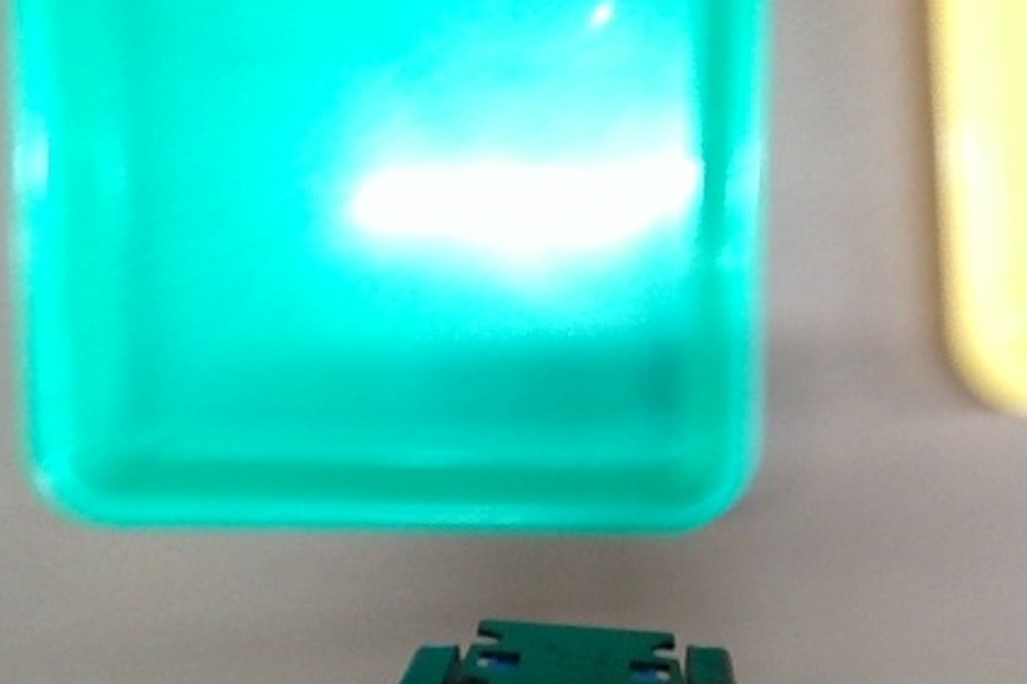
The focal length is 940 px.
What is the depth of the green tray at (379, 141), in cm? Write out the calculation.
Physical span ≈ 25.5 cm
Edge pixels: (13, 155), (761, 155)
Span in the image = 761 - 13 = 748 px
Distance from the camera = focal length * physical span / span in the image = 940 * 25.5 / 748 = 32.0 cm
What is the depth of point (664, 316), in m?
0.350
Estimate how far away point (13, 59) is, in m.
0.313
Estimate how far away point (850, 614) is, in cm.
36.5
